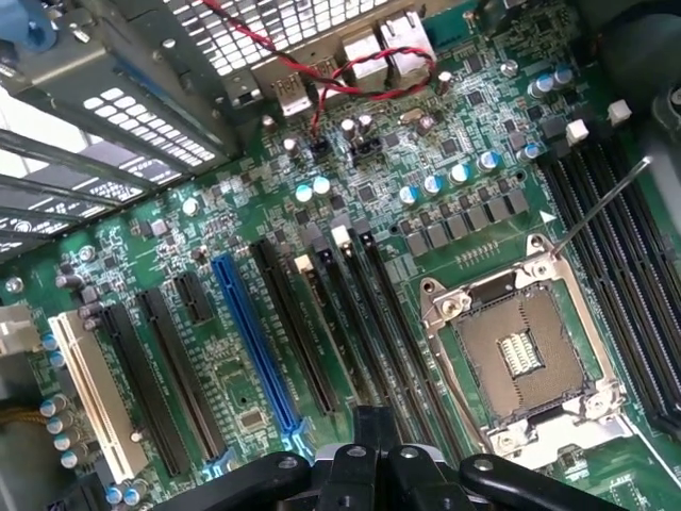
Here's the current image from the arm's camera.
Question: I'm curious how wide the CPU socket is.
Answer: 7.8 cm.

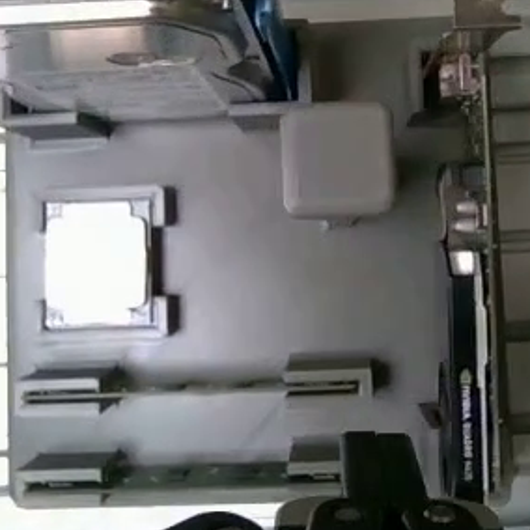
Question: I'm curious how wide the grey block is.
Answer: 2.9 cm.

